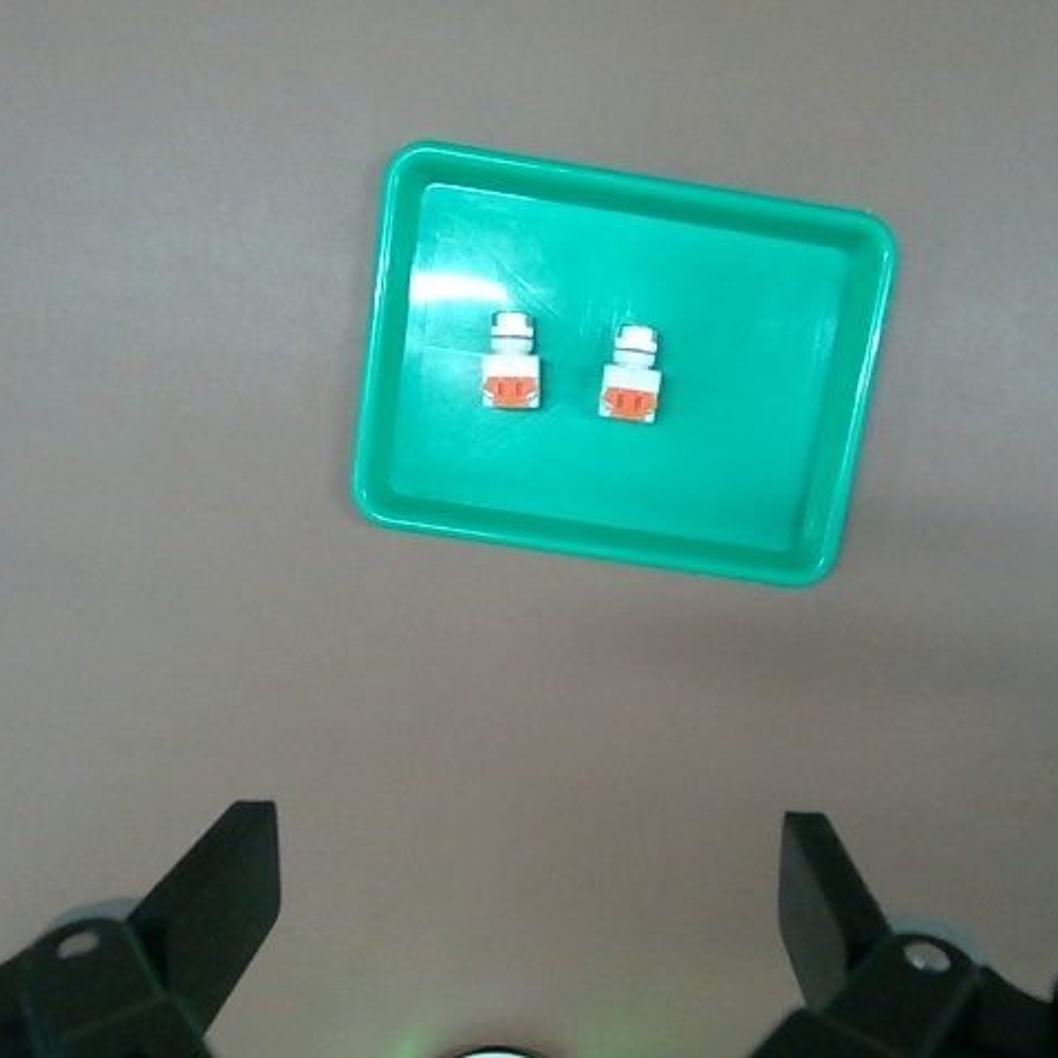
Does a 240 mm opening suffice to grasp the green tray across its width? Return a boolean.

False

